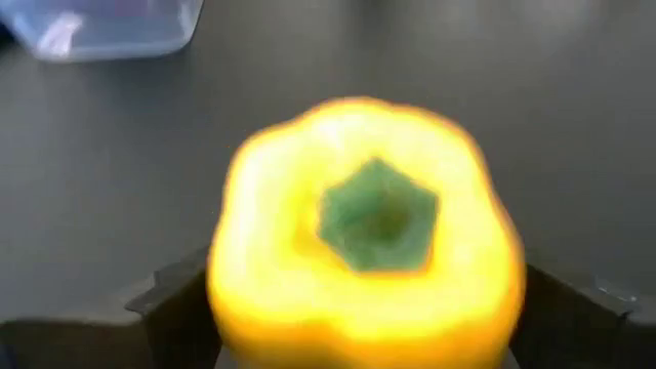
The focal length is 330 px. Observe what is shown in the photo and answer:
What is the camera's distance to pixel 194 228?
160 mm

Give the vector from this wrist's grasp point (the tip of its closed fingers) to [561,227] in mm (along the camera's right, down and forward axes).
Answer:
(101, 0, 49)

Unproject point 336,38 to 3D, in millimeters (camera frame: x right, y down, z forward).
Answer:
(5, -126, 279)

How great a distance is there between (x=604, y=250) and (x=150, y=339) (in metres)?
0.182

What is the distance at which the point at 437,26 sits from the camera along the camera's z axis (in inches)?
11.56

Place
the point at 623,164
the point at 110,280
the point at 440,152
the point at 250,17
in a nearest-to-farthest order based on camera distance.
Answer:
the point at 440,152 < the point at 110,280 < the point at 623,164 < the point at 250,17

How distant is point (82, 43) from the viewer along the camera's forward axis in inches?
9.48

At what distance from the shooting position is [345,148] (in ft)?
0.273

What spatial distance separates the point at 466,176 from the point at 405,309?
38 millimetres

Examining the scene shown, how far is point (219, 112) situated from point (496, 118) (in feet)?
0.586

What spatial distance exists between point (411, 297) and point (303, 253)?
0.025 m

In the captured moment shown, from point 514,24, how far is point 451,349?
0.324 m

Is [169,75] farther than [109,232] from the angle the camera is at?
Yes

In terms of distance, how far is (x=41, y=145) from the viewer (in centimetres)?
19.8

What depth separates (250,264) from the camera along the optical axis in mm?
70

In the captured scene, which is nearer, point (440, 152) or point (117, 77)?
point (440, 152)

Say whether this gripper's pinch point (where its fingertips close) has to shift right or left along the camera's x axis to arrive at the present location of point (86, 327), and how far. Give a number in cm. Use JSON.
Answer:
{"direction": "left", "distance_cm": 4.5}

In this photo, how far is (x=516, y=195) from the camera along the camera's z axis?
0.171m

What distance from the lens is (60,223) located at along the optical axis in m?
0.162

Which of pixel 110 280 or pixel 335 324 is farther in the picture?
pixel 110 280

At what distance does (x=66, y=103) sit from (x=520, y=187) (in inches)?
11.49

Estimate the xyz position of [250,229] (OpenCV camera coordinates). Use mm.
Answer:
(-18, 9, 74)

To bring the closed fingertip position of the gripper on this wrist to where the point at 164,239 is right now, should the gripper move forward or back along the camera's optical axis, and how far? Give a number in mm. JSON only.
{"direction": "forward", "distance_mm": 47}

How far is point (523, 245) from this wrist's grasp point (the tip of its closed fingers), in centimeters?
8.9

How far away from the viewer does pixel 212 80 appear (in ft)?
0.790

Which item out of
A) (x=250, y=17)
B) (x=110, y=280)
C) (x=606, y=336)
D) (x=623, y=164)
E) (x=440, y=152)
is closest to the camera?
(x=606, y=336)

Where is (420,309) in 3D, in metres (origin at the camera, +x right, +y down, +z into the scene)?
(0.018, 0.024, 0.066)
